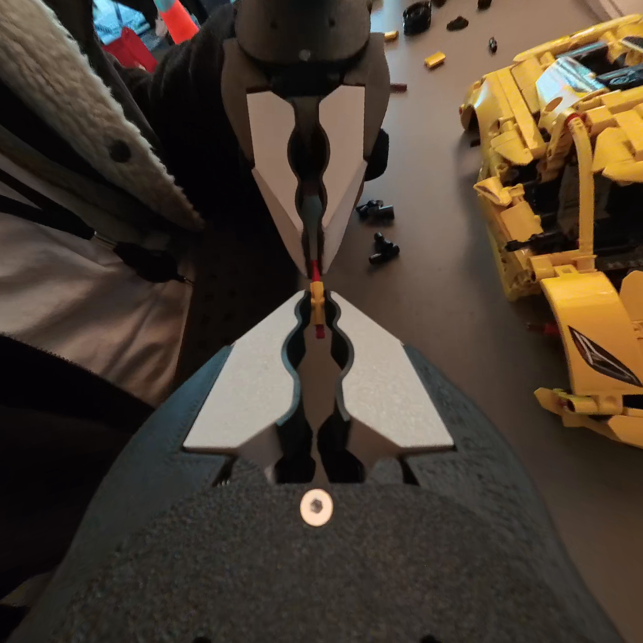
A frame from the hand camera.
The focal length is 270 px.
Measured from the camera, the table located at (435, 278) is 19.9 cm away.
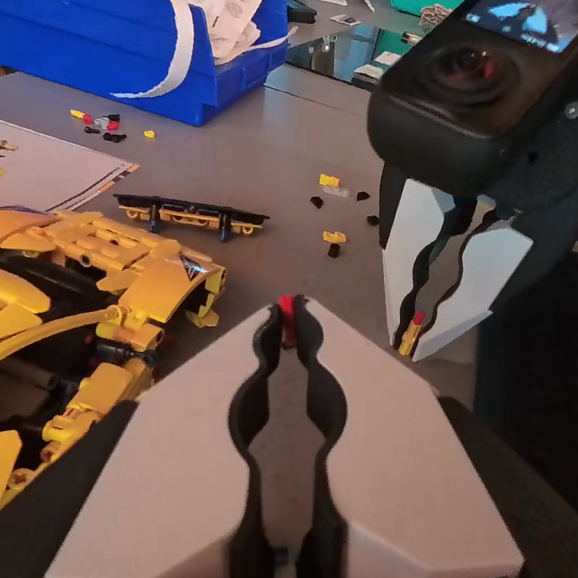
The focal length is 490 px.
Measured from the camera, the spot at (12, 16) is 51.0 cm away.
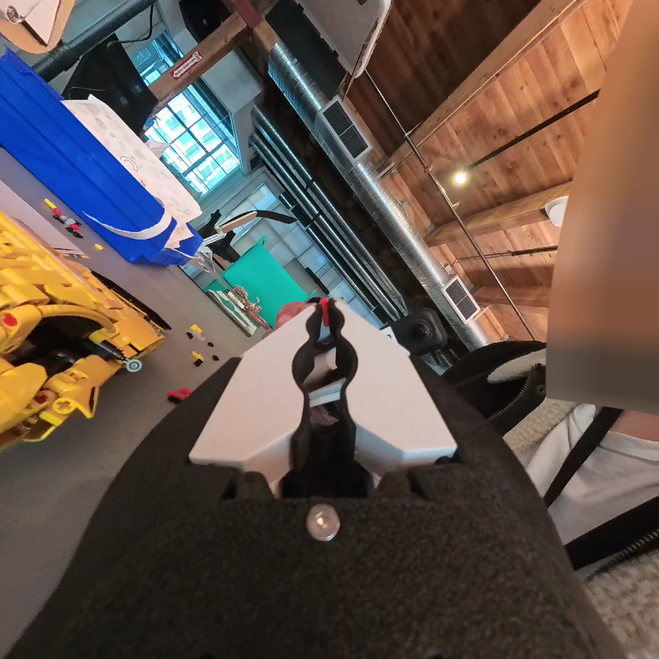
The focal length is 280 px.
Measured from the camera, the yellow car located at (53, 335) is 14.8 cm away.
